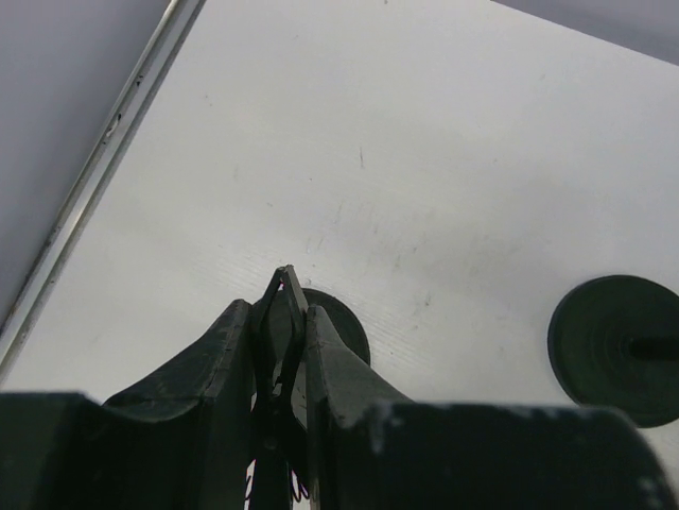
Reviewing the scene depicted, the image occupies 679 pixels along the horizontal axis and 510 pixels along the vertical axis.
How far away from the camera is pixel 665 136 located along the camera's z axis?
0.418 m

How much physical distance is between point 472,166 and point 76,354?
1.201 feet

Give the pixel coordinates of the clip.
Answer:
(285, 319)

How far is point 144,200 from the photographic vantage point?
38.4cm

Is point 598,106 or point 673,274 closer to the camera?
point 673,274

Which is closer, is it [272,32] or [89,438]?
[89,438]

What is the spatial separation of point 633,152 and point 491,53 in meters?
0.148

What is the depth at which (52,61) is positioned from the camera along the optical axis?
1.103 ft

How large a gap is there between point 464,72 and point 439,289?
7.74 inches

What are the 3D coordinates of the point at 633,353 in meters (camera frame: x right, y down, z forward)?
(0.216, 0.073, 0.357)

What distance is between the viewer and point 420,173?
401 mm

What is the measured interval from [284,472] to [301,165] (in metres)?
0.300

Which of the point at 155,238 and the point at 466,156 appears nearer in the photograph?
the point at 155,238

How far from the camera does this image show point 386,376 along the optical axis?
14.38 inches

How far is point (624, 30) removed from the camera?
432mm

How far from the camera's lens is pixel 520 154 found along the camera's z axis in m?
0.408

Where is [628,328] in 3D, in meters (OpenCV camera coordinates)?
(0.216, 0.055, 0.362)

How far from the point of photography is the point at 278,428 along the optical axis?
0.441ft
